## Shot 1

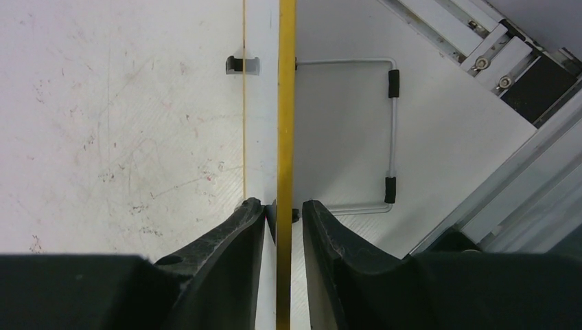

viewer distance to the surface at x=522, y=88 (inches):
11
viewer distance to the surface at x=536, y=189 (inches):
11
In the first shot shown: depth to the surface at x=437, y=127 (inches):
12
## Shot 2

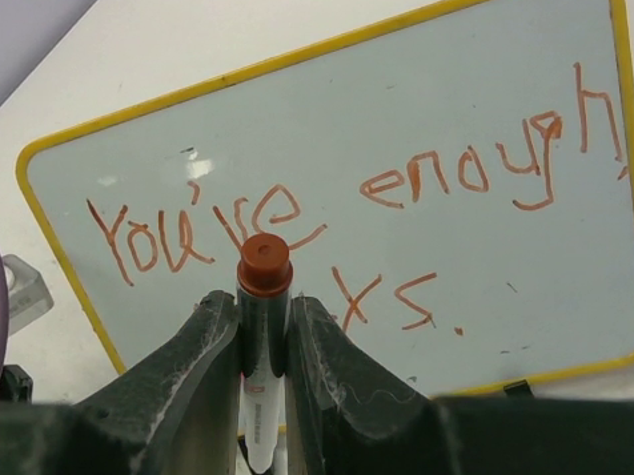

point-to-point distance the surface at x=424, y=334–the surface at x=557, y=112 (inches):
5
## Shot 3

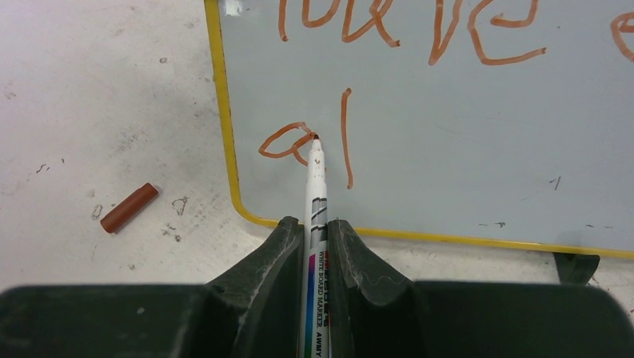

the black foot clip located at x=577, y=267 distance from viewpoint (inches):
9
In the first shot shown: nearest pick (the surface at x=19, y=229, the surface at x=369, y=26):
surface at x=369, y=26
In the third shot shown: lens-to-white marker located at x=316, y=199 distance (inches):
6
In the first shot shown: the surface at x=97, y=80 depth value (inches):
14
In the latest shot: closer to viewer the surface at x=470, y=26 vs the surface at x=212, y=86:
surface at x=470, y=26
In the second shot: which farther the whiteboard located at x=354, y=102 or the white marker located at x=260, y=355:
whiteboard
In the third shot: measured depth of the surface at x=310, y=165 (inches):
7
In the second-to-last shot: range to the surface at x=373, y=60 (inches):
10
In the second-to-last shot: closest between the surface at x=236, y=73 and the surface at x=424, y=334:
surface at x=236, y=73
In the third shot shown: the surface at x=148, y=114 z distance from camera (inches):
11
